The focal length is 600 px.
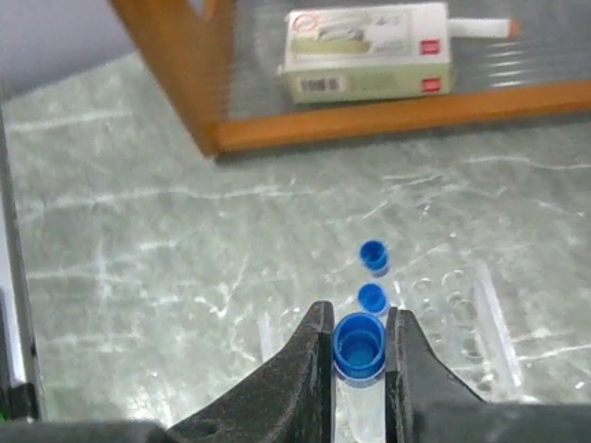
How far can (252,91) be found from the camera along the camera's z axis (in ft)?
1.55

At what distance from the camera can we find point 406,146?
1.371ft

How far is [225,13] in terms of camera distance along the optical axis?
495mm

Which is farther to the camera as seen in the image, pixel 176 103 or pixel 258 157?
pixel 258 157

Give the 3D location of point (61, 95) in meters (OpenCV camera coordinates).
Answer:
(-0.185, -0.101, 0.518)

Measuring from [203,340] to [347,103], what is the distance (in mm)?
189

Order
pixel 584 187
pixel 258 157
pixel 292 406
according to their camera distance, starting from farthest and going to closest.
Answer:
pixel 258 157
pixel 584 187
pixel 292 406

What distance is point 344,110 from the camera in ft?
1.37

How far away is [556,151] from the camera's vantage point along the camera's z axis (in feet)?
1.27

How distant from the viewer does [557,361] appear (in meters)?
0.32

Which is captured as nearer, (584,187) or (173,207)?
(584,187)

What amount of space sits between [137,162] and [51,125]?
0.09 metres

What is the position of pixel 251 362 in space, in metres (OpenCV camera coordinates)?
(-0.025, 0.085, 0.364)

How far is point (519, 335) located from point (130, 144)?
12.41 inches

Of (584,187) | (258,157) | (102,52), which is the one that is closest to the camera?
(584,187)

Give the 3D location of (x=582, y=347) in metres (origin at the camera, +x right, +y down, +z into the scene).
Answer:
(0.165, 0.073, 0.319)

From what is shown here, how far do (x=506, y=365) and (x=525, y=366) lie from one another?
1.1 cm

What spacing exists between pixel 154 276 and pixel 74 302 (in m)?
0.05

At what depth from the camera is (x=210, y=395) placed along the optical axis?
360mm

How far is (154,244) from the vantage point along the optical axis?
0.42 m

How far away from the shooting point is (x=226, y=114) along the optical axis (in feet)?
1.51

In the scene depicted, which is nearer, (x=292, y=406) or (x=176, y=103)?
(x=292, y=406)

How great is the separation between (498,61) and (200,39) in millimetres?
211
